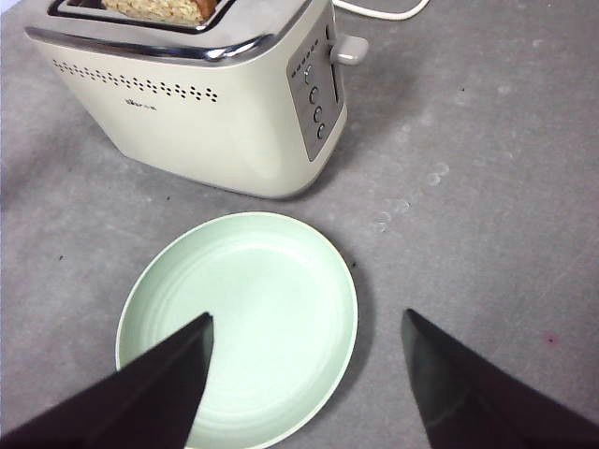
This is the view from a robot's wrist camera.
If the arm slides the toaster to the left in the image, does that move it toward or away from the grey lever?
away from
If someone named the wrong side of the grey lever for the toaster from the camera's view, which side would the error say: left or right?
right
